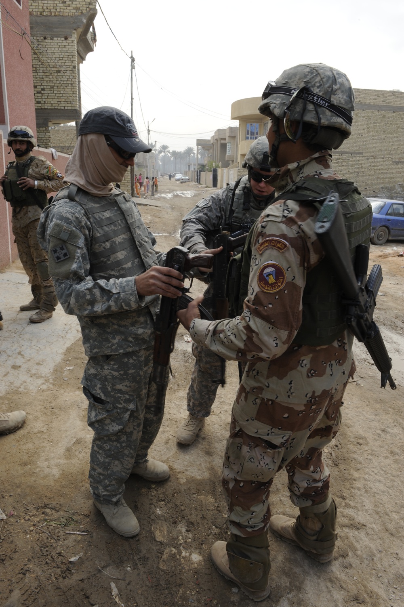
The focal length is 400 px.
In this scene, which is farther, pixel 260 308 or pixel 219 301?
pixel 219 301

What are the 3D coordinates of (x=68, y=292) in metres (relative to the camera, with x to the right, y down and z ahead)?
(-0.58, -0.05, 1.75)

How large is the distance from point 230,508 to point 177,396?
1818mm

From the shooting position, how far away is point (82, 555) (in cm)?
202

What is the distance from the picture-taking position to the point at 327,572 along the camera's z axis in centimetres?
204

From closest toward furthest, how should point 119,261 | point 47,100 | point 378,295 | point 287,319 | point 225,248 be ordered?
point 287,319 → point 119,261 → point 225,248 → point 378,295 → point 47,100

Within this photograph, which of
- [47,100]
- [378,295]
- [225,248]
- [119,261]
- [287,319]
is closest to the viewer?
[287,319]

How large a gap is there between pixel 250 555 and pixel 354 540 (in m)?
0.77

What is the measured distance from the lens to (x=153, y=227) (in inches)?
542

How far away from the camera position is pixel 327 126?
153 centimetres

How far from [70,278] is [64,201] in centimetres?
36

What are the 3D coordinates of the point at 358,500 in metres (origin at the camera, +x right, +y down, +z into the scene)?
(0.98, 1.24, 2.52)

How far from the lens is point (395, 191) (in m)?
23.9

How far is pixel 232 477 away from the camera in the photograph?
5.90 feet

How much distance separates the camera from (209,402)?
298 cm

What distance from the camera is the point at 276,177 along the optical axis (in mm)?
1697

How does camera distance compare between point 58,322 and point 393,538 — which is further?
point 58,322

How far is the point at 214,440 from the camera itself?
305cm

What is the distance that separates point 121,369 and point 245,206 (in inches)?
62.8

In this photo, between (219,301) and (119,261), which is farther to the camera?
(219,301)

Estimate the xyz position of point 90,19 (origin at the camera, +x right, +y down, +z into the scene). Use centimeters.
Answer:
(-440, -1124, 1588)

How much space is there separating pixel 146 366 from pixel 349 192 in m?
1.29

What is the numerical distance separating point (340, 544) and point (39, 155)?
932 centimetres
